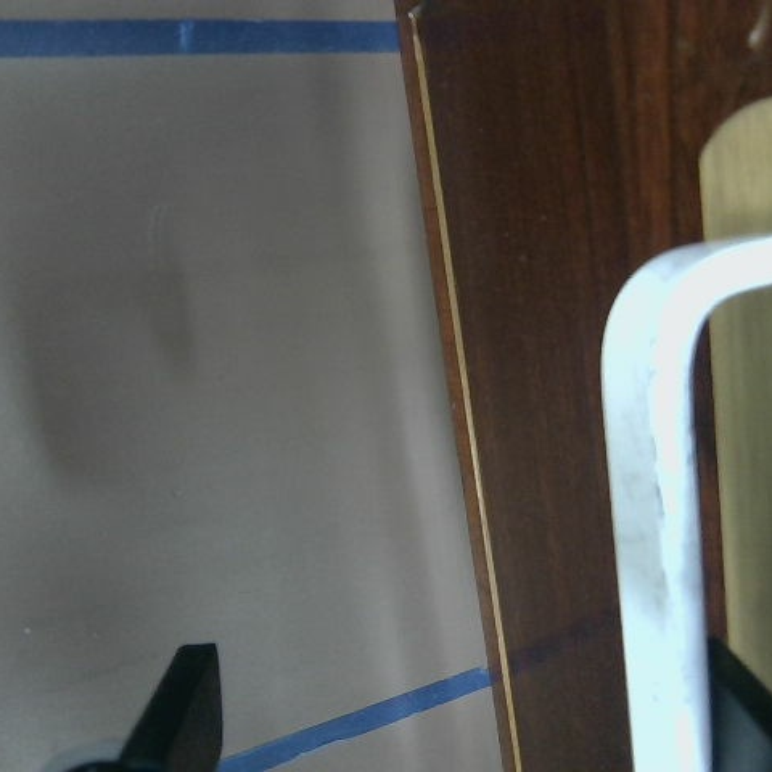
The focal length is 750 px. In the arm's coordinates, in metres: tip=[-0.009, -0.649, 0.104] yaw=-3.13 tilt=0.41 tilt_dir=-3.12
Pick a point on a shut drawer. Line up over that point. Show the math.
Shut drawer: at (558, 402)
Spot straight below the gripper: (294, 521)
Offset right in the picture: about 0.052 m
Offset up in the picture: about 0.048 m
Picture right, in the arm's axes = (cos(yaw), sin(yaw)) = (cos(-3.13), sin(-3.13)) = (-1.000, -0.012)
Picture up, in the arm's axes = (-sin(yaw), cos(yaw)) = (0.012, -1.000)
Move = offset right * picture right + offset up * picture up = 0.052 * (-1.000, -0.012) + 0.048 * (0.012, -1.000) = (-0.051, -0.049) m
New position = tip + move = (-0.009, -0.649) + (-0.051, -0.049) = (-0.060, -0.698) m
Distance to move = sqrt((-0.051)^2 + (-0.049)^2) = 0.071 m
Lined up already (within 0.02 m)? 0.071 >= 0.02, so no
